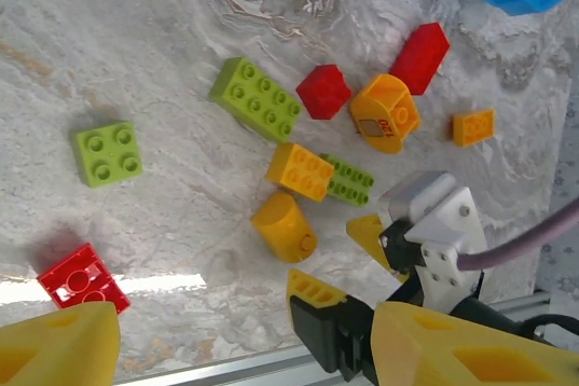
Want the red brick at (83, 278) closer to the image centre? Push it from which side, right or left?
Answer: left
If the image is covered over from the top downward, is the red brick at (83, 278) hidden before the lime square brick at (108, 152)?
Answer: no
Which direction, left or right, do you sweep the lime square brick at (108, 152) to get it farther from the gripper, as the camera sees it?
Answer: left
